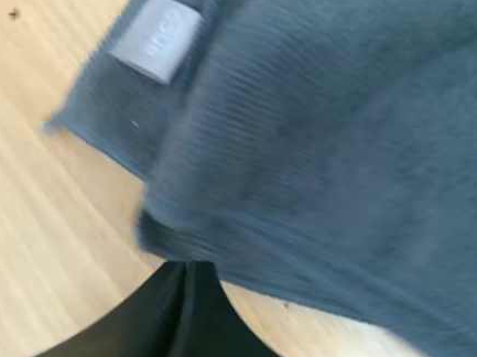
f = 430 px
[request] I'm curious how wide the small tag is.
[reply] 1.0 inches or so.
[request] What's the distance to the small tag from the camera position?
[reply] It's about 6.5 inches away.
